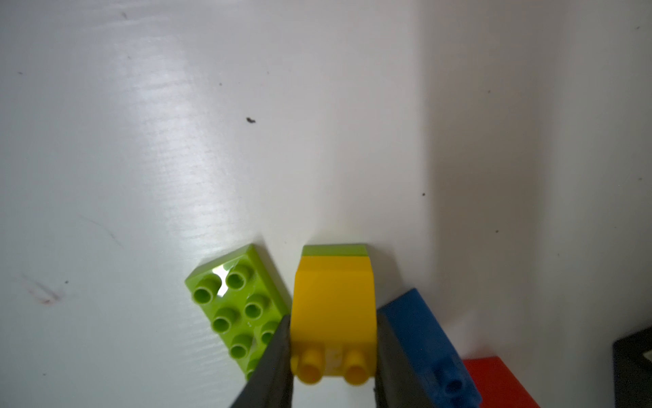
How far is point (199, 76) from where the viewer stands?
0.088 m

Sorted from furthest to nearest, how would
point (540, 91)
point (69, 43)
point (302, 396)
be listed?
point (302, 396) > point (540, 91) > point (69, 43)

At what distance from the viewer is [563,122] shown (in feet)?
0.356

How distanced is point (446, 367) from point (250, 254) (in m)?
0.095

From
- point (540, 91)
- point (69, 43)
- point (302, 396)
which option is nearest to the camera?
point (69, 43)

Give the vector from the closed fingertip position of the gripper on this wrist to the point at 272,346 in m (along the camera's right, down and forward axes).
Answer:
(-0.024, -0.005, -0.017)

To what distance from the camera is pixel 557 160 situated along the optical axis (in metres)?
0.113

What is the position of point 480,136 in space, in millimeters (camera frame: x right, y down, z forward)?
(71, -28, 106)

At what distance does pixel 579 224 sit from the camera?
0.408 feet

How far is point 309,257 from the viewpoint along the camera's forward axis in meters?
0.103

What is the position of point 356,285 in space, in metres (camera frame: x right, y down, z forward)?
(0.011, 0.031, 0.091)

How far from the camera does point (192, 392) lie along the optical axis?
0.128m

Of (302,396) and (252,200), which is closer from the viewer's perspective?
(252,200)

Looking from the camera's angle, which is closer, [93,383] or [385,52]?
[385,52]

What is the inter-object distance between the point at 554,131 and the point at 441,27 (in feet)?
0.239

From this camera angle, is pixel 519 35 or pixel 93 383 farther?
pixel 93 383

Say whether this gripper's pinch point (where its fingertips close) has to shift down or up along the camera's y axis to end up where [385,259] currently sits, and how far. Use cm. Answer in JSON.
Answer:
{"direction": "up", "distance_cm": 2.3}

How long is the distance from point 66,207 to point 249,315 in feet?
0.288

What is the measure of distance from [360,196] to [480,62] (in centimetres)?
7.4

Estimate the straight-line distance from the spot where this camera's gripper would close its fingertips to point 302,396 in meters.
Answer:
0.075

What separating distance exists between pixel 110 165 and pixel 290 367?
103 millimetres

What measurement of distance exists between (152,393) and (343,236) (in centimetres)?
13.4

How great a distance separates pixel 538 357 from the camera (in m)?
0.148

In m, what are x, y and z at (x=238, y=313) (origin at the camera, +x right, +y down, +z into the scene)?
(-0.043, 0.050, 0.109)

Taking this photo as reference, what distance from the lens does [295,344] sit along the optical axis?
8.1cm

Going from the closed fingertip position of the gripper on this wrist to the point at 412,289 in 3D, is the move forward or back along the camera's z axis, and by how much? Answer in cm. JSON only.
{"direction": "forward", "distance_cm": 2.9}

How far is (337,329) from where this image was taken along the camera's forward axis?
0.083 m
